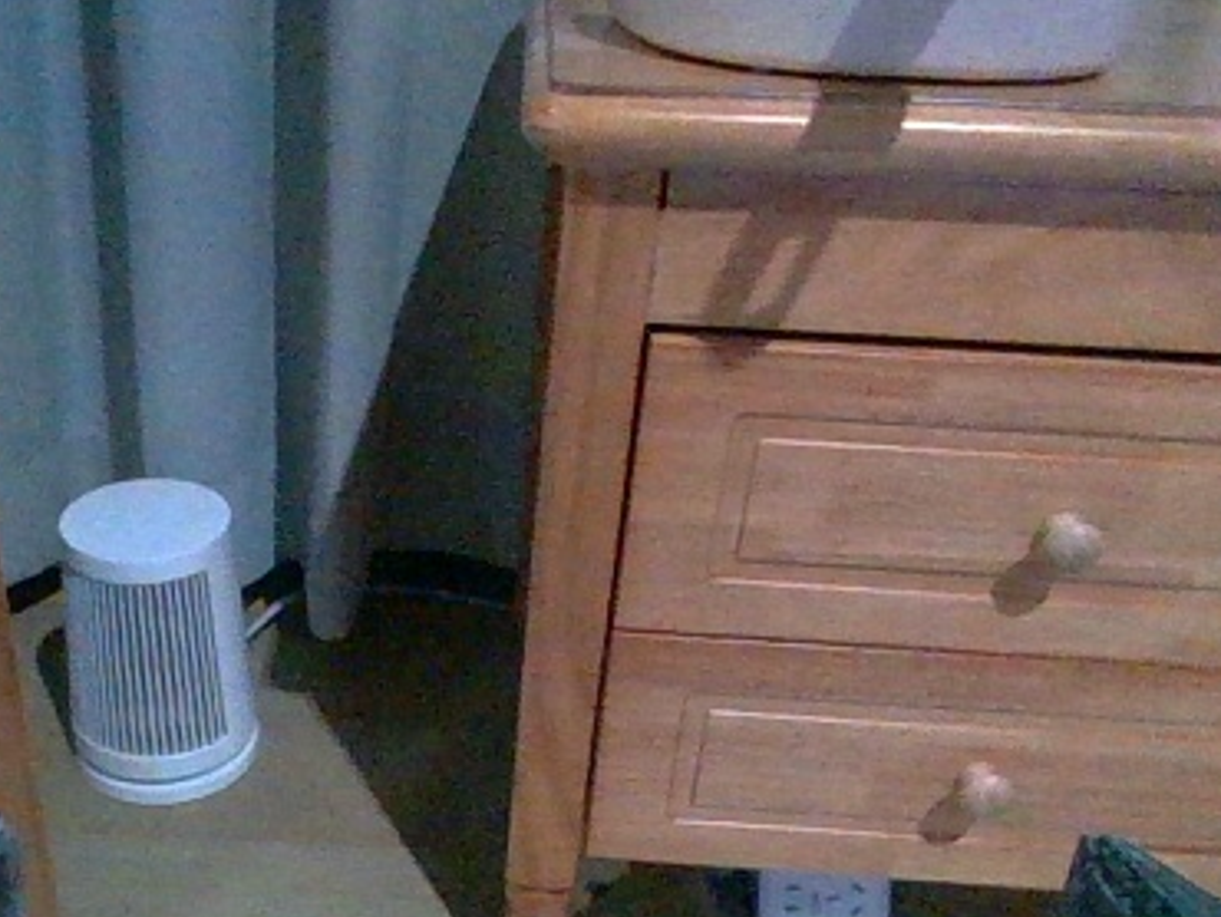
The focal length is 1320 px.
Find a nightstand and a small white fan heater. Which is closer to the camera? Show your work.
Nightstand: pixel (1021, 380), depth ≈ 55.1 cm
Small white fan heater: pixel (156, 638), depth ≈ 86.5 cm
Comparison: 55.1 < 86.5
Closer to the camera: nightstand
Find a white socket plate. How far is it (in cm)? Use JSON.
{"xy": [823, 912], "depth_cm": 83.1}
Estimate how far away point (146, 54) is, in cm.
82.9
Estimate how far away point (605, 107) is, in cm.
49.1
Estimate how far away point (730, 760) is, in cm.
67.9
